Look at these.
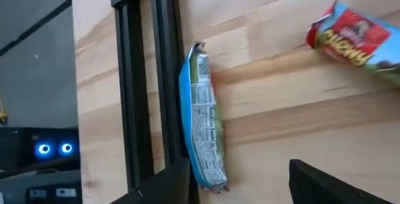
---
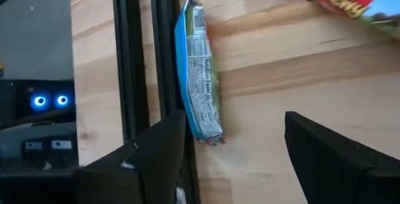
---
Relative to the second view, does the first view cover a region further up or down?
Up
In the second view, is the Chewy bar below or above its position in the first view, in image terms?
Above
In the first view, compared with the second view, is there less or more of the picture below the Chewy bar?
Less
